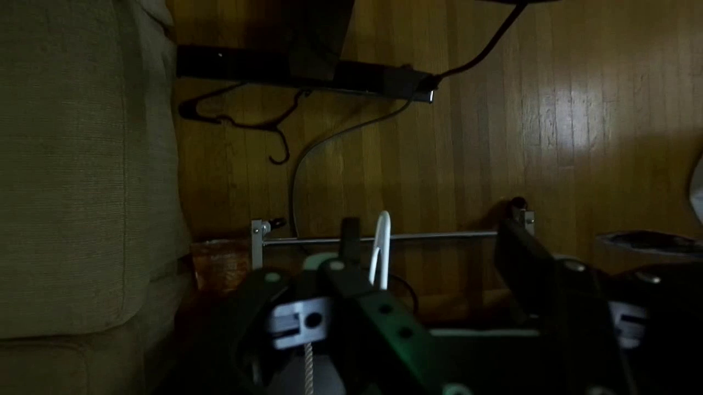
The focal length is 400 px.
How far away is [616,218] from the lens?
121.3 centimetres

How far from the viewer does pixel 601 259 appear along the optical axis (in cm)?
118.8

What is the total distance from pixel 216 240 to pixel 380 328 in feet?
3.390

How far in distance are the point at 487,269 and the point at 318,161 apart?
0.573 meters

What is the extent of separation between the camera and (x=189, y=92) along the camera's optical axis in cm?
104.0

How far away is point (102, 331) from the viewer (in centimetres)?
63.7

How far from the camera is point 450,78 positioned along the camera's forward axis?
113.0 cm

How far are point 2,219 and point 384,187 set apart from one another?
2.621ft

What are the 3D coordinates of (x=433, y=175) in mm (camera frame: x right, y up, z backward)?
(223, 65, -1132)

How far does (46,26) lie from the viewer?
1.872 feet

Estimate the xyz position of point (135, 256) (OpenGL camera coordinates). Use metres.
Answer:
(-0.358, -0.095, -0.661)

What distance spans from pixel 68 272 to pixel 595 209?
129.4cm

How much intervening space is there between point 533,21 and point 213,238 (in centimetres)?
108.5

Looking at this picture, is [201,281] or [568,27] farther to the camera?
[568,27]

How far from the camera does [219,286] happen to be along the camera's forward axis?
3.512 ft

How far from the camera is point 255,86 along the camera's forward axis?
3.489 feet

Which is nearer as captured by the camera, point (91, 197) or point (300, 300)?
point (300, 300)

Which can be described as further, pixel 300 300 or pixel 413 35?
pixel 413 35

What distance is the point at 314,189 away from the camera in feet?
3.590

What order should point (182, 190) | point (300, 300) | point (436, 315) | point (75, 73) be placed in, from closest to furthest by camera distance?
point (300, 300) → point (75, 73) → point (182, 190) → point (436, 315)

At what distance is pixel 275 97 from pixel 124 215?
1.803ft

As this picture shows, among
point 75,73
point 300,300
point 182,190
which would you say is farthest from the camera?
point 182,190

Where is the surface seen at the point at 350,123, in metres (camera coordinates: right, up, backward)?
(-0.012, 0.205, -1.098)
